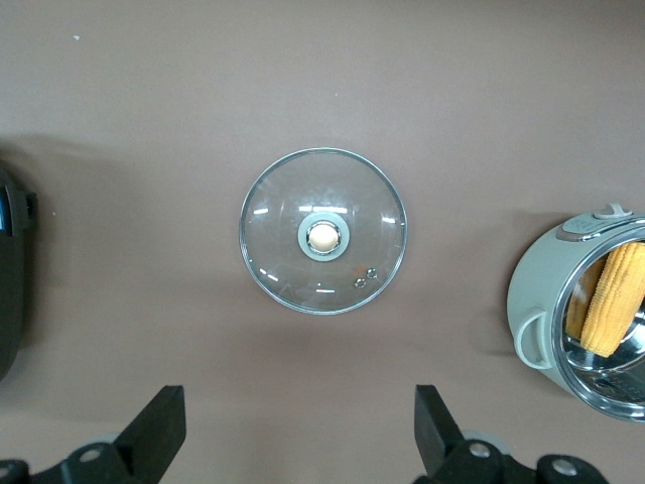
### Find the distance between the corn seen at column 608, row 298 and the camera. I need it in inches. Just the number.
20.8

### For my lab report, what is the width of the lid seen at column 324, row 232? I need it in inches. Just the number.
9.4

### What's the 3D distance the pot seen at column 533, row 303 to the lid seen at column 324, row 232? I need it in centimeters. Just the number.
28.3

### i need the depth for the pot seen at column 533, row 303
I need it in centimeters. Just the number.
49.3

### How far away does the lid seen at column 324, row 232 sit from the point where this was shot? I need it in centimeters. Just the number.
52.1

